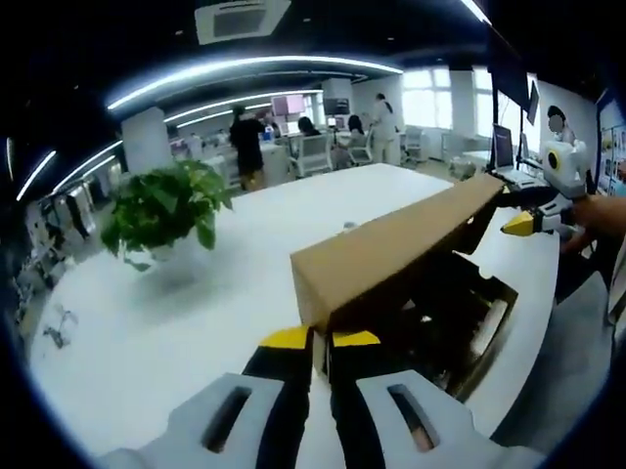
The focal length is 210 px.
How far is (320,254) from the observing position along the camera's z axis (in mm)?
107

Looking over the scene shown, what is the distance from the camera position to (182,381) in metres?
0.219

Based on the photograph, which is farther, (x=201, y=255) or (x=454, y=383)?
(x=201, y=255)

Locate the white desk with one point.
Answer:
(147,331)

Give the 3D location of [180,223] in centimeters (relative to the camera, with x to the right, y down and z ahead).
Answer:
(-29.6, -2.1, 36.3)

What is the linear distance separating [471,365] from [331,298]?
0.272 metres

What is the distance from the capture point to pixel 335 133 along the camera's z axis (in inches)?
147.10

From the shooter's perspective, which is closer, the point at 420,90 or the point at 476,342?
the point at 476,342

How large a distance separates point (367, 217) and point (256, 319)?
1.504ft

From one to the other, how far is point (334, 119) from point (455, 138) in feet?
9.512

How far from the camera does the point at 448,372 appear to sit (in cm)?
18.8

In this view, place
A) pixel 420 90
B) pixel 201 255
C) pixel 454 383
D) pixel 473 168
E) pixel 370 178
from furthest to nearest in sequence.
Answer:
1. pixel 420 90
2. pixel 473 168
3. pixel 370 178
4. pixel 201 255
5. pixel 454 383

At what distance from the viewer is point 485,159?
5.273 ft

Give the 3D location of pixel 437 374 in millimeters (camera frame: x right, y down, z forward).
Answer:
(152, 185, 190)

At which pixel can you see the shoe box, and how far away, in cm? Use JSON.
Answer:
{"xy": [459, 321], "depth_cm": 23.4}

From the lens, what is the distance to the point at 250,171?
2620 mm

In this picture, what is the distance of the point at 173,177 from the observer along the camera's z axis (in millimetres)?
319

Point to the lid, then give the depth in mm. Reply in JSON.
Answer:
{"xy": [390, 243], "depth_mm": 113}

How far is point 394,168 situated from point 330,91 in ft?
19.212

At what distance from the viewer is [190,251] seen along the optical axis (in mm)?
429
